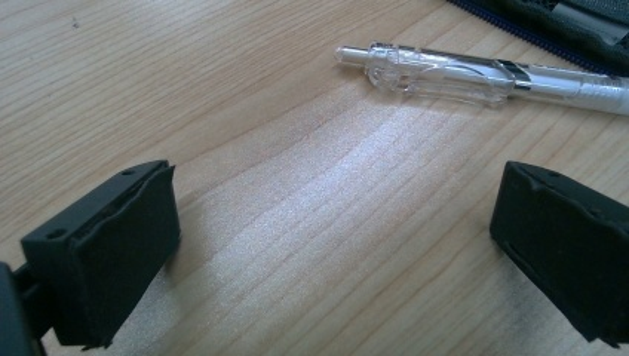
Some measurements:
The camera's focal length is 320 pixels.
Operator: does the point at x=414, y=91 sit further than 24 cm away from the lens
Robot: no
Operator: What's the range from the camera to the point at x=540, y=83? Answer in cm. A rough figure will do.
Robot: 11
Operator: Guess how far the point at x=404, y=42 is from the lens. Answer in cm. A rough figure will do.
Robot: 13
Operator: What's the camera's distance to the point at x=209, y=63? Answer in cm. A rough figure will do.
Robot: 12
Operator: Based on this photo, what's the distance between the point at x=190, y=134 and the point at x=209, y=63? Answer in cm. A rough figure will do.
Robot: 3
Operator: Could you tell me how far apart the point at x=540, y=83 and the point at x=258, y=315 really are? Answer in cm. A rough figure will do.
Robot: 12
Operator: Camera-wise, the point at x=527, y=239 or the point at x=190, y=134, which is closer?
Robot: point at x=527, y=239
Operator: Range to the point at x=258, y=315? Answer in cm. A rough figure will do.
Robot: 9
